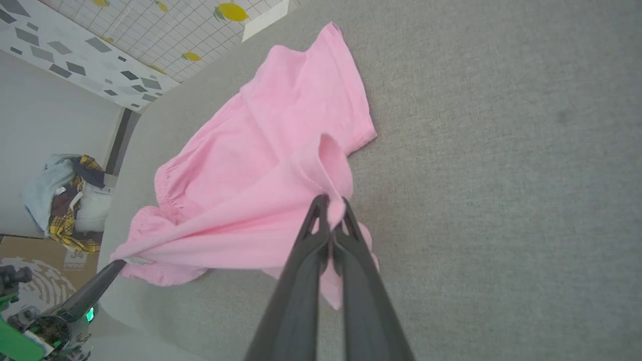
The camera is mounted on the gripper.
In terms of distance to the camera, which is greater: the spot at (298, 186) or the spot at (96, 126)?

the spot at (96, 126)

Is the spot at (484, 105) nearer to the point the photo was taken from than the spot at (66, 229)? True or false?

true

From where this photo was taken, how far away is the spot at (205, 50), in cm? No need to be exact.

107 cm

Tell me how far into the scene the spot at (233, 160) sits, measured from the camera. Answer in cm. No need to be exact.

30 cm

